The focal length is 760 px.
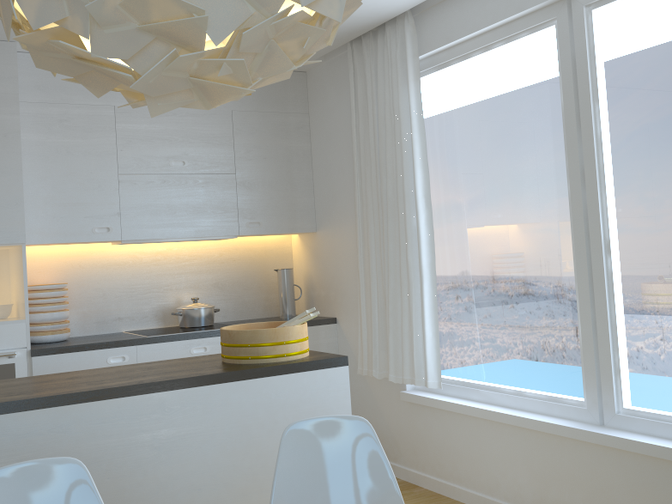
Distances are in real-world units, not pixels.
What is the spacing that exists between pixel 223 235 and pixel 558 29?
8.22ft

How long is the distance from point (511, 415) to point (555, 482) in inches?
14.1

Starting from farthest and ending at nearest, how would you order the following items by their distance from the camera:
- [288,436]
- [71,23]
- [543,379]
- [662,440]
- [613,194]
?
[543,379] → [613,194] → [662,440] → [288,436] → [71,23]

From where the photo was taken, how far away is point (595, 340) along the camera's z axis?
3.46m

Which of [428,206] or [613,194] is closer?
[613,194]

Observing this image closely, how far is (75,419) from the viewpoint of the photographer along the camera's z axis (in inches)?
102

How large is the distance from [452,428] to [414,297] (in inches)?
29.1

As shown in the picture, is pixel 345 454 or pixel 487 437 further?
pixel 487 437

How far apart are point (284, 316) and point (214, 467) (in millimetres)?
2612

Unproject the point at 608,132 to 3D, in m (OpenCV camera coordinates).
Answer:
(1.18, -0.52, 3.36)

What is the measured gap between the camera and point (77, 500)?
1893 millimetres

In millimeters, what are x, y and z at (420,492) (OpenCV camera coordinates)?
(479, 1362, 4385)

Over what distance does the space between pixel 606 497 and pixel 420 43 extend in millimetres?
2509

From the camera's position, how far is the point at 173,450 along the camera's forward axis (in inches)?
109

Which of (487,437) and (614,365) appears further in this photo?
(487,437)

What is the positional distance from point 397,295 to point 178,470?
1975 millimetres

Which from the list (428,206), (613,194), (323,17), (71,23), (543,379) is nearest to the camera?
(71,23)

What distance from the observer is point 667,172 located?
10.3 ft

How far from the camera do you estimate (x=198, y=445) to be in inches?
111

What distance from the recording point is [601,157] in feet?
11.1

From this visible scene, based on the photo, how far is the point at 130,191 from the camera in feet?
15.5

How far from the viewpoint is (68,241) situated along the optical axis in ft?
14.8

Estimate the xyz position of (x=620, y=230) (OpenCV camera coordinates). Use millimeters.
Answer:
(1219, -94, 3336)
